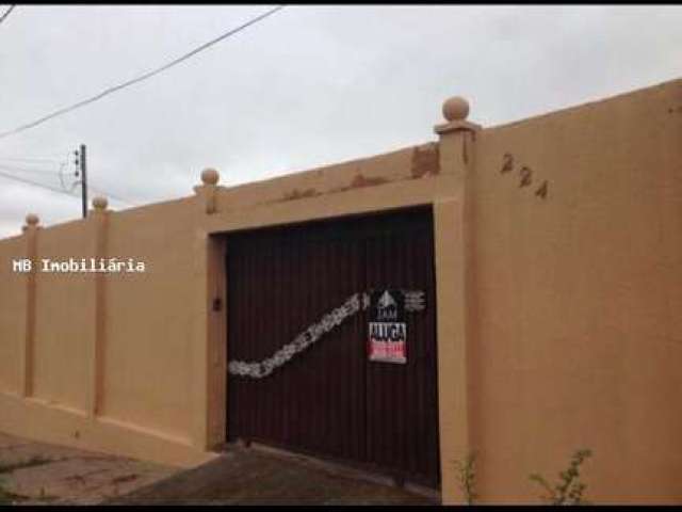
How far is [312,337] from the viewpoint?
685 cm

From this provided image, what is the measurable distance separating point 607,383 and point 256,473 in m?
3.33

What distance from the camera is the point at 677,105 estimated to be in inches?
168

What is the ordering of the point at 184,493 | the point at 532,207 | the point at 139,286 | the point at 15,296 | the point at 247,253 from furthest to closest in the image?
1. the point at 15,296
2. the point at 139,286
3. the point at 247,253
4. the point at 184,493
5. the point at 532,207

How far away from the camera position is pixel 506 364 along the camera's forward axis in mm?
5055

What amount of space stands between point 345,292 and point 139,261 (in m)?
3.95

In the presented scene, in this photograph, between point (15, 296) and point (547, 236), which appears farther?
point (15, 296)

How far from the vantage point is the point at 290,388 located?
7.11 metres

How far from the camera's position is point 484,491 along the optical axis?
514 centimetres

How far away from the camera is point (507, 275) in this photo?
5090 millimetres

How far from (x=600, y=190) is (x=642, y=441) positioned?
1521mm

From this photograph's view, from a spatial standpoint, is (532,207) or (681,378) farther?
(532,207)

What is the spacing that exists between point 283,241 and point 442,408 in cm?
264

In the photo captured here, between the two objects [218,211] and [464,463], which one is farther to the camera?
[218,211]

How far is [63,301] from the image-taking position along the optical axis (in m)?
11.4

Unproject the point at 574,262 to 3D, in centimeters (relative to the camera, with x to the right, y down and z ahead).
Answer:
(149, 4, 471)

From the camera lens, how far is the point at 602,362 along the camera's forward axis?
4535mm

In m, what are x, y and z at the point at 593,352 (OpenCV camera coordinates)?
(1.56, 0.60, 4.59)

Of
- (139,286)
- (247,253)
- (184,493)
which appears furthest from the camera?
(139,286)

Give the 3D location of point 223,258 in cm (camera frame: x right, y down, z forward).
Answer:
(-128, 3, 803)

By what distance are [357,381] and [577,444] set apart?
7.15 ft

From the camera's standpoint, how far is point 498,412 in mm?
5105

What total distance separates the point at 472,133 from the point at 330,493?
2.99 meters
